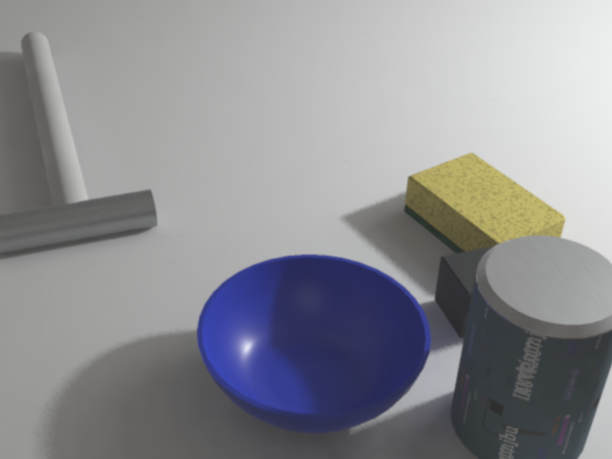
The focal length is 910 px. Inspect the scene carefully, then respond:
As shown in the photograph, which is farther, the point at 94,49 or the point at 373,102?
the point at 94,49

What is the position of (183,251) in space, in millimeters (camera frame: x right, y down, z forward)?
(-85, 16, 623)

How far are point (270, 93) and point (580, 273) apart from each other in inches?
16.44

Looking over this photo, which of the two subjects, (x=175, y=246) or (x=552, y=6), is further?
(x=552, y=6)

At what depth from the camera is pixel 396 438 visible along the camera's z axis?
500 mm

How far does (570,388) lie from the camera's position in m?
0.437

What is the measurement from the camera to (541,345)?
0.421 meters

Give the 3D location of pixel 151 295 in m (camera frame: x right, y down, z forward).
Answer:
(-0.100, 0.043, 0.586)

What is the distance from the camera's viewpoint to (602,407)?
1.712 ft

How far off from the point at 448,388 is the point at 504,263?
11.2 cm

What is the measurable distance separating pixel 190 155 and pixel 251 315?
0.699 feet

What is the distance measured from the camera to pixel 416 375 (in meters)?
0.478

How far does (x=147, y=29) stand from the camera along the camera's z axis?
0.897 m

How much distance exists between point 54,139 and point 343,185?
8.78 inches

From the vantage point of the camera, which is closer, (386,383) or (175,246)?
(386,383)

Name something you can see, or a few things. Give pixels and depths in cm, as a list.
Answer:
- sponge (476, 206): 62.0 cm
- hammer (63, 176): 64.7 cm
- can (537, 348): 42.3 cm
- bowl (314, 341): 55.1 cm

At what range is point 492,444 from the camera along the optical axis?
472 millimetres

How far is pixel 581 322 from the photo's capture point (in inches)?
16.42
